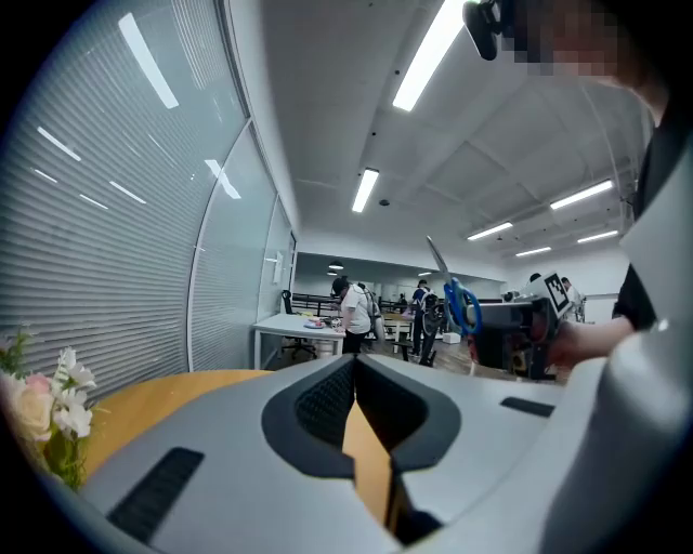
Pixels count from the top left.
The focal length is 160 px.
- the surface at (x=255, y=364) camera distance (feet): 5
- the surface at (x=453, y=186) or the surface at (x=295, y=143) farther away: surface at (x=453, y=186)
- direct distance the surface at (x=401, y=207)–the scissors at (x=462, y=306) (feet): 16
